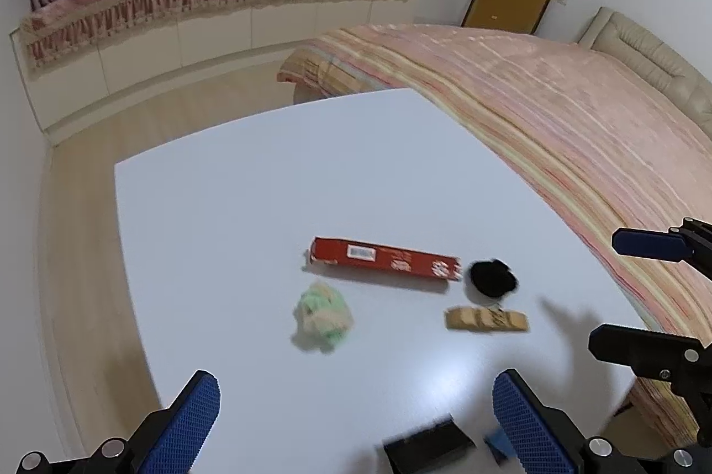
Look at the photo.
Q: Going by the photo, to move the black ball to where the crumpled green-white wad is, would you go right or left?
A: left
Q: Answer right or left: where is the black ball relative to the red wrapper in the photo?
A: right
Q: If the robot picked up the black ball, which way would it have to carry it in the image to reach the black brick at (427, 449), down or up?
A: down
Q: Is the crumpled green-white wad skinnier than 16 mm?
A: No
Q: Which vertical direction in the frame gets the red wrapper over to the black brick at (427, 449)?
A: down
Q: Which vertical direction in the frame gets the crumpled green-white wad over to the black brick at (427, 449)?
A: down
